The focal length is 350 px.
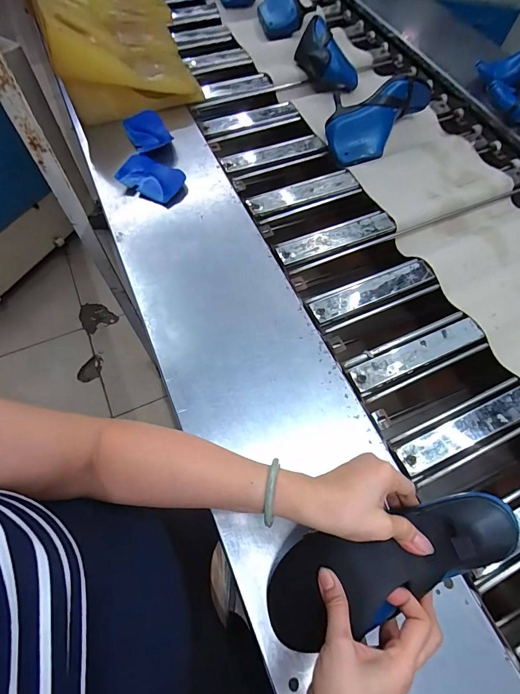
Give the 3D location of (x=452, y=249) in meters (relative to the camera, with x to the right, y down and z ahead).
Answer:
(0.373, -0.190, 0.679)

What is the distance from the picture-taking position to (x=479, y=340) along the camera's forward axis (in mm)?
595

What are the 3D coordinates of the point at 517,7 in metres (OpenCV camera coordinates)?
(1.123, -1.478, 1.525)

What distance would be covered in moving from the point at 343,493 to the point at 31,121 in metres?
0.625

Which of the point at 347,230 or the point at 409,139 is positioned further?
the point at 409,139

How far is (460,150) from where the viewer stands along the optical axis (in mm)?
819

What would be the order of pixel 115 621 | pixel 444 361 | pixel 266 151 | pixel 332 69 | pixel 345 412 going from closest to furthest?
1. pixel 115 621
2. pixel 345 412
3. pixel 444 361
4. pixel 266 151
5. pixel 332 69

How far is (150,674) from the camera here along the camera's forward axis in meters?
0.294

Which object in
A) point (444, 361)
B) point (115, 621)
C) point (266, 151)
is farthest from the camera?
point (266, 151)

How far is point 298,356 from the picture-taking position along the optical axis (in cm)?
52.4

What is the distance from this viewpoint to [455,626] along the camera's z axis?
39.0cm

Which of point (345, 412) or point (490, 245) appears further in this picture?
point (490, 245)

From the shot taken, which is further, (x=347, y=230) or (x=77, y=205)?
(x=347, y=230)

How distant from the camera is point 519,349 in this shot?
59.2 cm

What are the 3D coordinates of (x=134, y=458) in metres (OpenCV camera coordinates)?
(-0.111, 0.099, 0.312)

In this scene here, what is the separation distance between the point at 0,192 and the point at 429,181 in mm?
1320

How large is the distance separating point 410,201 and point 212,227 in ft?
1.382

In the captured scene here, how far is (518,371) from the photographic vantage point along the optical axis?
0.575 metres

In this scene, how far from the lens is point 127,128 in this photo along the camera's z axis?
723 mm

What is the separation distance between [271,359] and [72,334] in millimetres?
1121

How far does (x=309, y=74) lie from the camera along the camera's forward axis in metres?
0.961

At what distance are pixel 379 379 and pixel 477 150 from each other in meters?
0.680

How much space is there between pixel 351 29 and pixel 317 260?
3.331 feet
